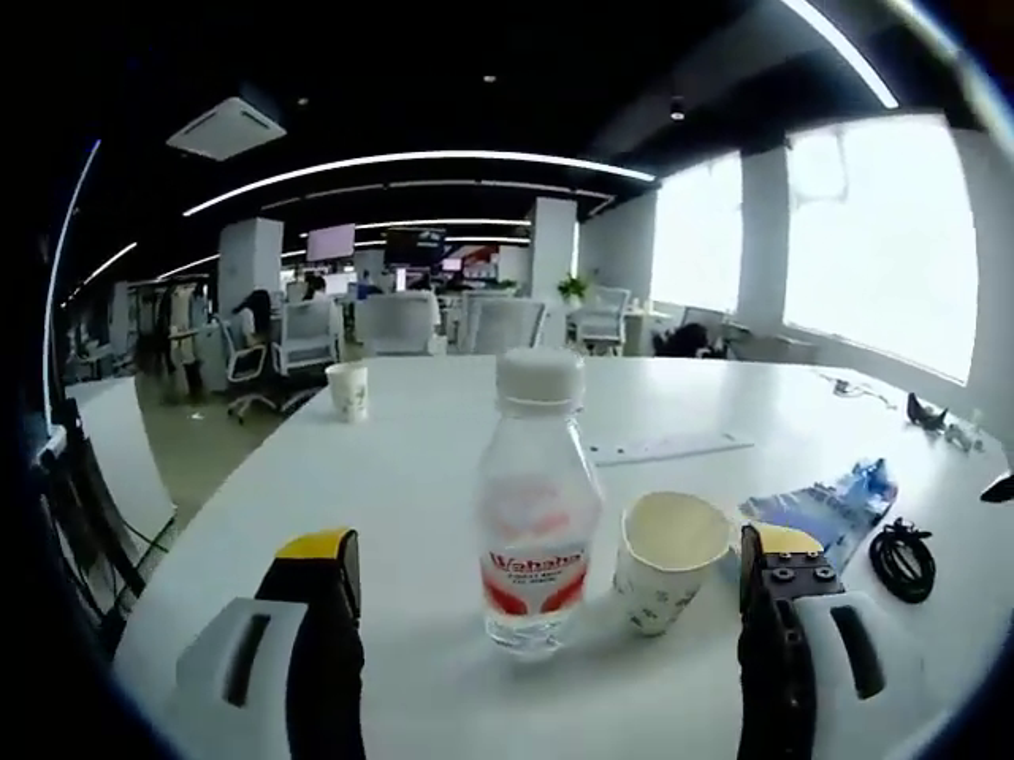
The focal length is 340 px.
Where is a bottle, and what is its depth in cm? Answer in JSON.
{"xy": [541, 497], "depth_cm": 11.1}
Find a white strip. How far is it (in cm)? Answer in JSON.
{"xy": [420, 154], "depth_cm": 316.7}
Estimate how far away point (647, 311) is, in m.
3.389
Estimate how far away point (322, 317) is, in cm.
216.7
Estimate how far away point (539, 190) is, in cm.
516.0
